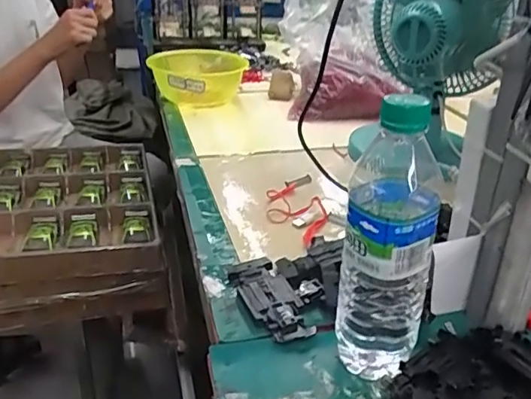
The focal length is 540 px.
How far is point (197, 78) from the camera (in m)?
1.031
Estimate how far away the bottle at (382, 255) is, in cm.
40.8
